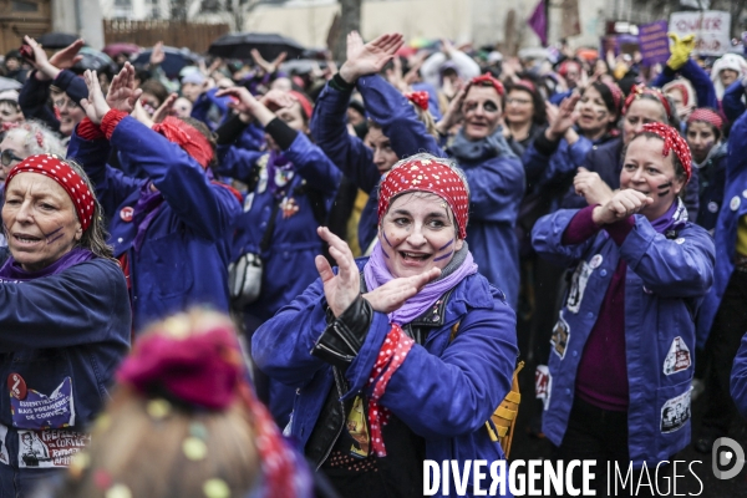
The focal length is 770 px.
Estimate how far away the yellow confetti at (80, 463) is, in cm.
101.2
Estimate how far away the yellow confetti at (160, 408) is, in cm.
96.1
